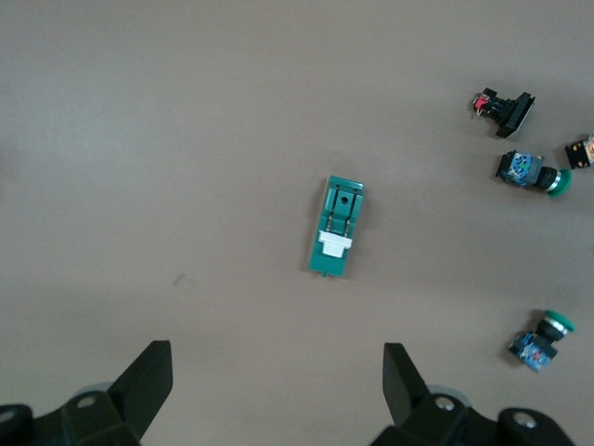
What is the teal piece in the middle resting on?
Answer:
It is resting on a plain grey surface.
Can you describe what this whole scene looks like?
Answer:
Several small parts that look like electrical components lie spread out on a plain grey surface. A teal piece with a white part sits near the middle, while the others, including two with round green caps, are toward the right. Two black gripper fingers reach in from the bottom of the view.
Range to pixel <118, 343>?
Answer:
460 mm
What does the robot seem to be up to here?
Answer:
Possibly getting ready to pick up small parts.
